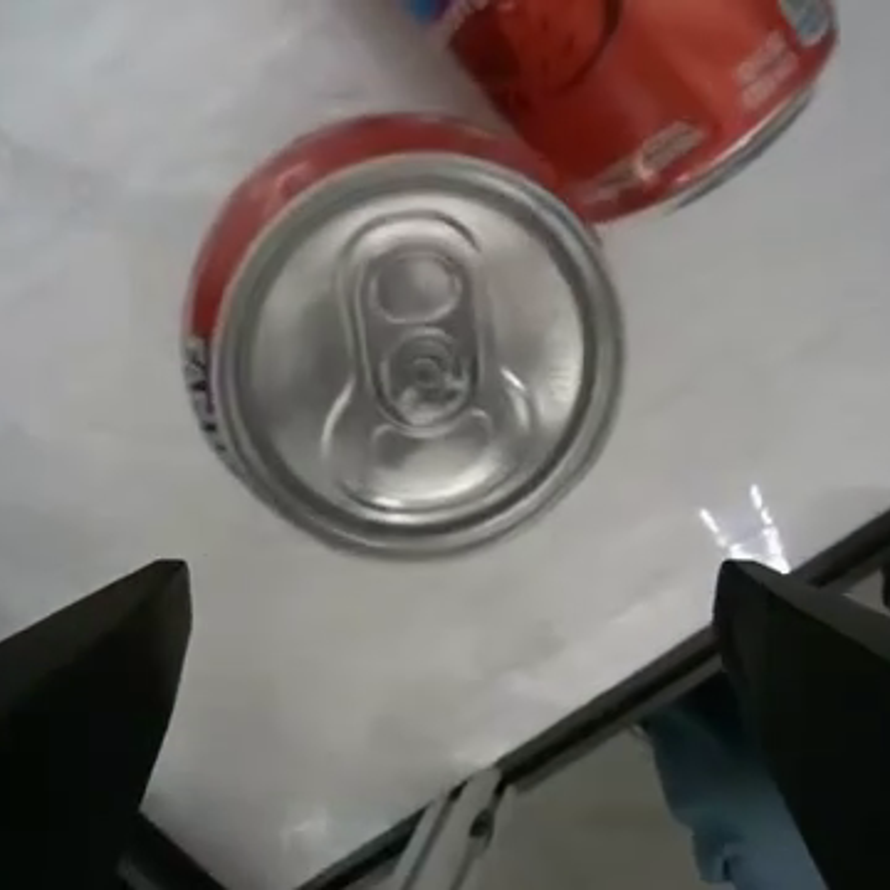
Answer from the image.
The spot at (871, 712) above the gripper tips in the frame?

No.

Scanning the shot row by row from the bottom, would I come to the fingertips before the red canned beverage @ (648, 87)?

Yes.

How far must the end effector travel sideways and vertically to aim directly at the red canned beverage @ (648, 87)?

4.0 cm to the right and 6.8 cm up should do it.

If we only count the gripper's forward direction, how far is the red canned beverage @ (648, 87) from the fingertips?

Approximately 6.2 cm.

